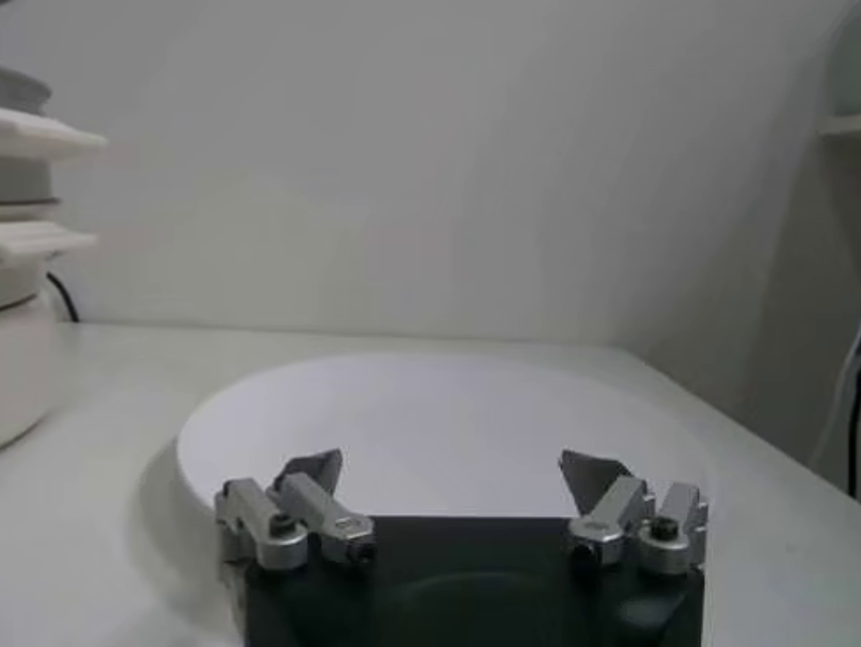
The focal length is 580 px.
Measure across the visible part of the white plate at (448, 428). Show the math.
Actual size ≈ 31.5 cm
Edge pixels: (182, 430), (693, 438)
Apparent size = sqrt((693 - 182)^2 + (438 - 430)^2) = 511 px
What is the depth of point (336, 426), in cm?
41.6
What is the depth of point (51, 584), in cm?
24.5
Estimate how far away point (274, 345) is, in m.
0.625
